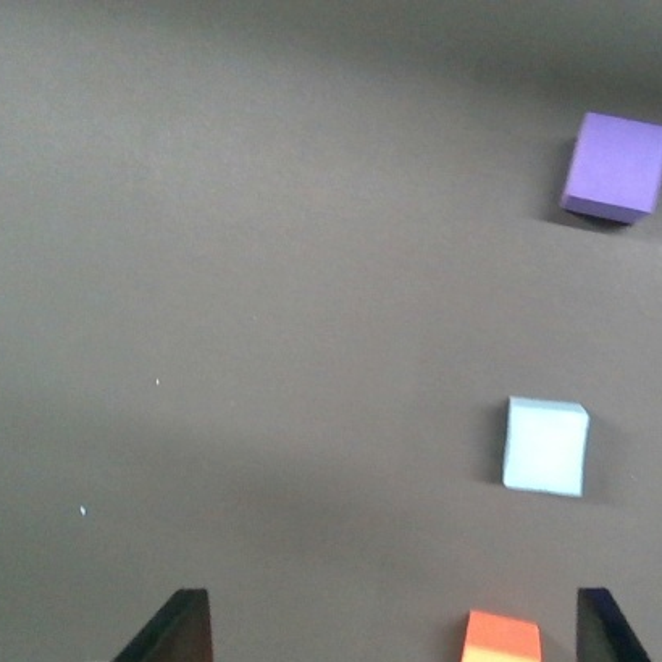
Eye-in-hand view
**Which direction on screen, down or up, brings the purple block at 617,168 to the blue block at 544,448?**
down

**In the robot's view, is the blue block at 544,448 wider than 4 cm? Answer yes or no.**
Yes.

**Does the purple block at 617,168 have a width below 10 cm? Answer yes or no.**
Yes.

